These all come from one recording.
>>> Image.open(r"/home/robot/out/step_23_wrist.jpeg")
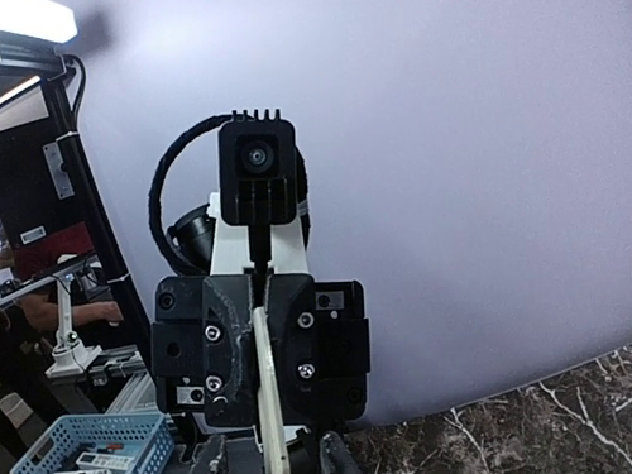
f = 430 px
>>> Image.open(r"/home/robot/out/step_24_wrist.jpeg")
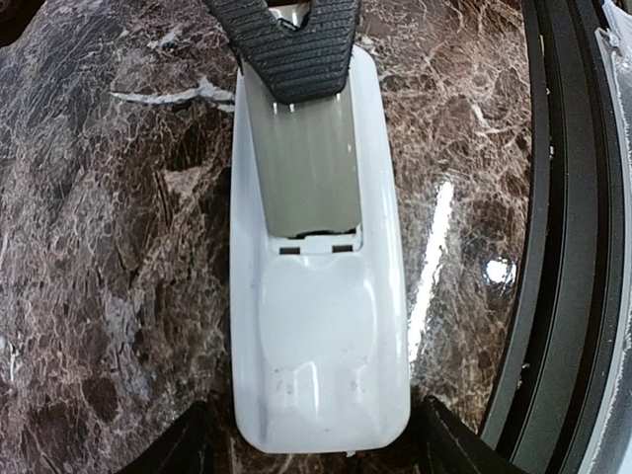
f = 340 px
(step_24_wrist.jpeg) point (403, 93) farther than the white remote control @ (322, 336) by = 4.1 centimeters
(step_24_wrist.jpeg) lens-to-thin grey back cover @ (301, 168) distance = 7.5 centimeters
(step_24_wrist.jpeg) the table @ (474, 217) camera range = 10.9 centimeters
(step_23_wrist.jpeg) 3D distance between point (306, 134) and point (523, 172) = 34.4 centimeters
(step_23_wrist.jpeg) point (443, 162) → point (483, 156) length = 6.6 centimeters
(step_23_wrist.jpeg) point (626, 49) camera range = 56.6 centimeters
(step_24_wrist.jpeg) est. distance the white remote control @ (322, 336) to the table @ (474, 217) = 6.9 centimeters
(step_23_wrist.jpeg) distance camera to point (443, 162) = 62.2 centimeters
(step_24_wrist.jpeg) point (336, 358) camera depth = 7.9 centimeters
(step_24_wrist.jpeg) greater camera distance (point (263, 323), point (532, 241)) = Point (532, 241)
